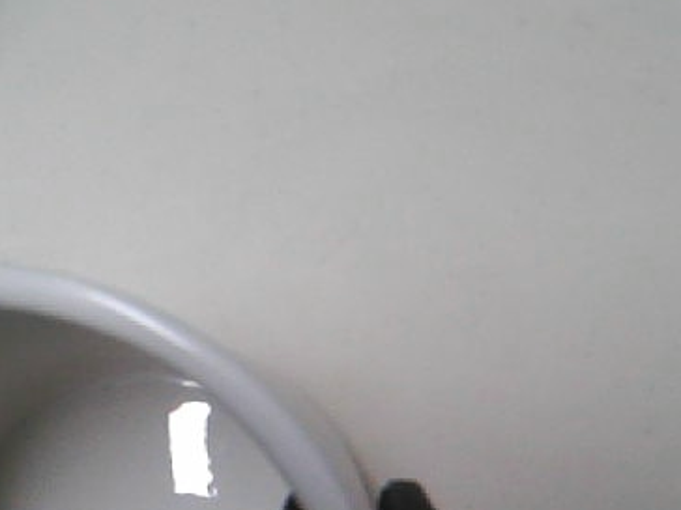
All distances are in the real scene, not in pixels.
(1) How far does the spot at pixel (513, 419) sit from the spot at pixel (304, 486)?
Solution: ~0.108 m
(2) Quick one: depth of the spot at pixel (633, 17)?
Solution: ~0.218 m
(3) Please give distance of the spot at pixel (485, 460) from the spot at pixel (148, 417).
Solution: ~0.071 m
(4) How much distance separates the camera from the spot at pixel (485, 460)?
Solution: ~0.193 m
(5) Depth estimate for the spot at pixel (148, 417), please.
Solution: ~0.171 m
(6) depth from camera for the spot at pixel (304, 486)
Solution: ~0.096 m
